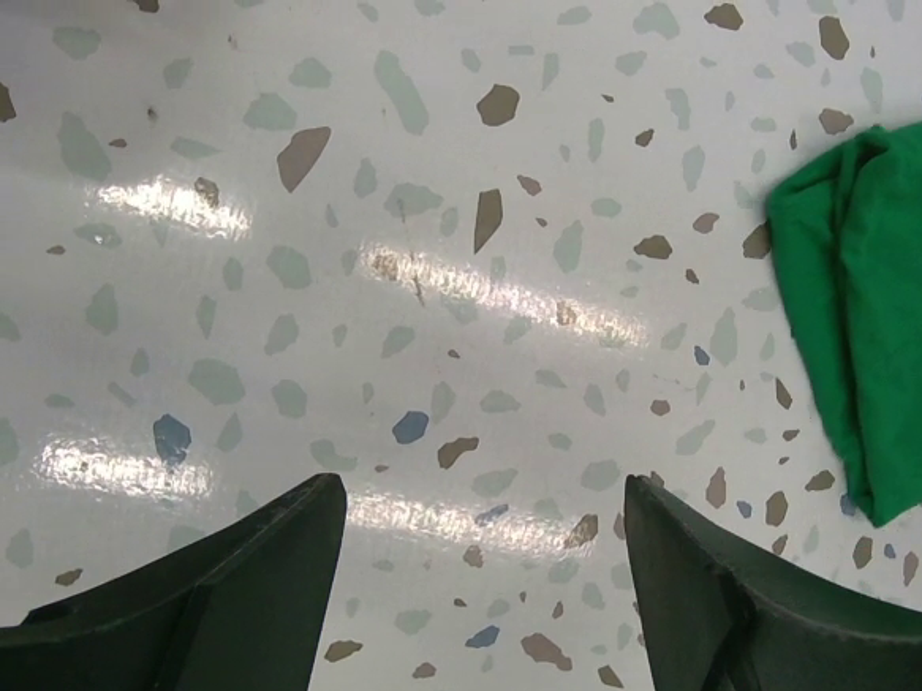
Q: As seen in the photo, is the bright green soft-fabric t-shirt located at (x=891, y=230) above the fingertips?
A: yes
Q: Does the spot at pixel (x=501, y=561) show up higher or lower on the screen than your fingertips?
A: lower
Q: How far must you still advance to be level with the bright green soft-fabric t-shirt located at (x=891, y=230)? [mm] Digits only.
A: 164
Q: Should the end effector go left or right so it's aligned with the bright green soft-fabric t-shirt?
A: right
